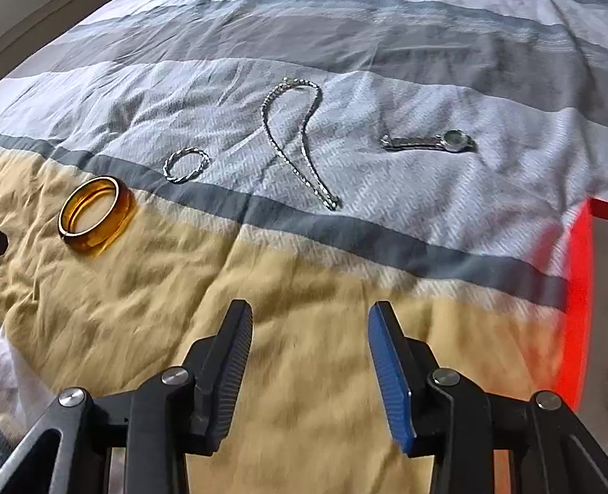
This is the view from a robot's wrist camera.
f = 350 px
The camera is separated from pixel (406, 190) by 240 millimeters.
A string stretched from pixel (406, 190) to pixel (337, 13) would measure 360 millimeters.
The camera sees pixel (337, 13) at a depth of 435 millimeters.
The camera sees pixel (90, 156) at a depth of 319 millimeters.
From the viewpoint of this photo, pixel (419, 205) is 231 millimeters away.
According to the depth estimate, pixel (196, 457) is 166 millimeters from the camera.
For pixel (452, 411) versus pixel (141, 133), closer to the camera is pixel (452, 411).
